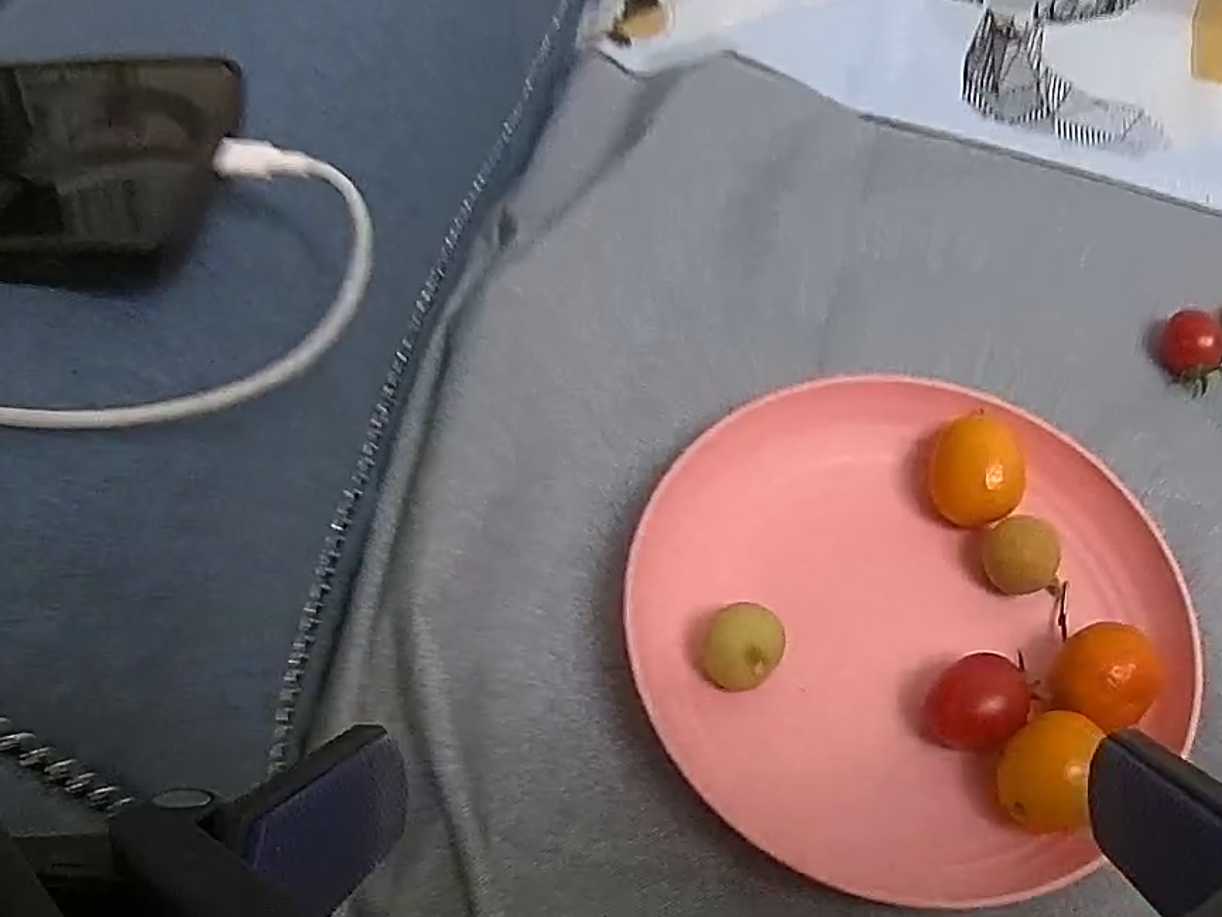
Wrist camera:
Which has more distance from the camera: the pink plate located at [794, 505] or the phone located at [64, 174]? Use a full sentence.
Of the pair the phone located at [64, 174] and the pink plate located at [794, 505], the one farther out is the pink plate.
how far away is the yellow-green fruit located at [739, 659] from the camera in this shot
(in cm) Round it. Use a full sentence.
The yellow-green fruit located at [739, 659] has a depth from the camera of 32 centimetres.
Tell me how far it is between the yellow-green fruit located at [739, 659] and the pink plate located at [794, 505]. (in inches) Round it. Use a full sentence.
In the real scene, the yellow-green fruit located at [739, 659] and the pink plate located at [794, 505] are separated by 3 inches, point to point.
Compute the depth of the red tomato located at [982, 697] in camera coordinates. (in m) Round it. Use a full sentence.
Seen from the camera, the red tomato located at [982, 697] lies at a depth of 0.32 metres.
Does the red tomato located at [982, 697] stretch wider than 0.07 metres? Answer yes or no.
No
